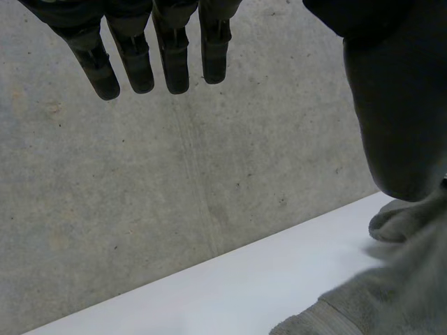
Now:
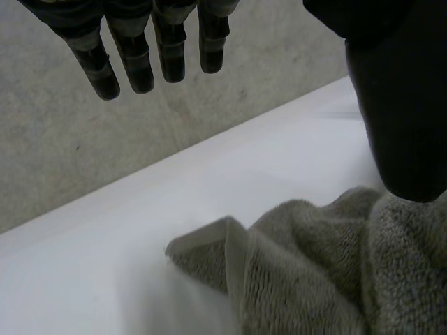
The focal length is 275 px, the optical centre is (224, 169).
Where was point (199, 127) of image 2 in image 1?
[236, 233]
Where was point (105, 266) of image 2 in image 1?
out of view
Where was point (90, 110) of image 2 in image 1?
[134, 212]
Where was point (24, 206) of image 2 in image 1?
[52, 305]
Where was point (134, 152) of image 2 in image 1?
[169, 255]
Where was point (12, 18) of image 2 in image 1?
[87, 132]
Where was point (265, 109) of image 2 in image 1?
[304, 217]
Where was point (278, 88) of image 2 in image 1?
[319, 198]
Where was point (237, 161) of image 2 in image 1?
[276, 289]
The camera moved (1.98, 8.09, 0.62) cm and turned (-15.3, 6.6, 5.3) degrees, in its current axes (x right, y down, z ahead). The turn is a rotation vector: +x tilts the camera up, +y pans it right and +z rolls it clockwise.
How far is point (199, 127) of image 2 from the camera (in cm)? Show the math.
Match in image 1: (236, 233)
Lens distortion: small
With the camera's turn undone = (236, 233) rotated by (15.3, -6.6, -5.3) degrees = (207, 159)
Parallax in y = 159 - 127 = 32 px
Pixels from centre = 159 - 169 = -10 px
Depth = (focal length * move down - pixels from centre * move ahead) / parallax = (275 * 8.09 - (-10) * 0.62) / 32 = (2224.75 - (-6.2)) / 32 = 2230.95 / 32 = 69.7 cm
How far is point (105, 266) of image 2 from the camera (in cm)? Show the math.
Match in image 1: out of view, so can't triangulate
Estimated depth ~ 31.0 cm
